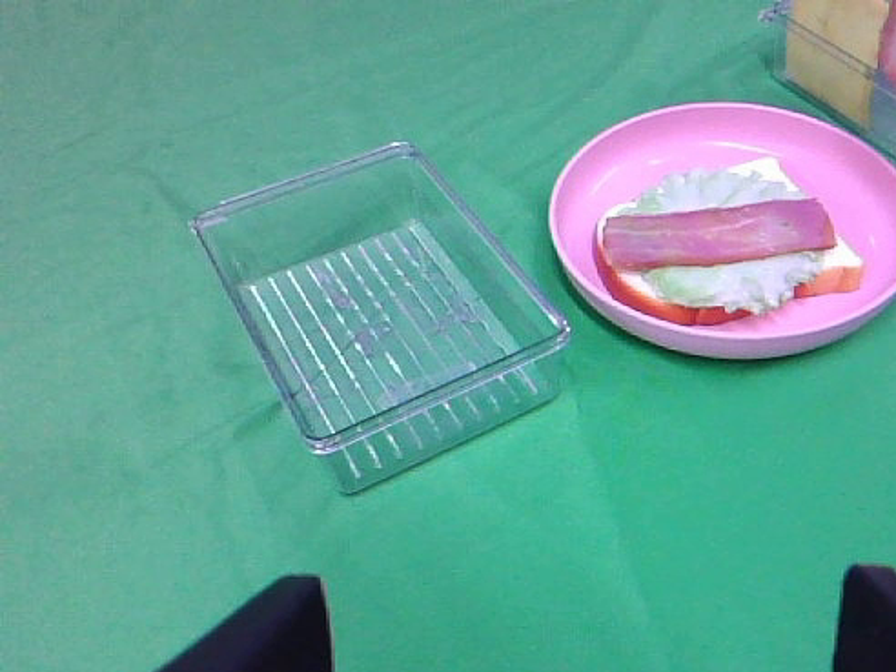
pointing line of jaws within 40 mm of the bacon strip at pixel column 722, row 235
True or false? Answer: false
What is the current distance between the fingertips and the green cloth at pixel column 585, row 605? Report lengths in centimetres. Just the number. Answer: 27.8
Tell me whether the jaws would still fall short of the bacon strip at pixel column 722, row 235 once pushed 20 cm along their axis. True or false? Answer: true
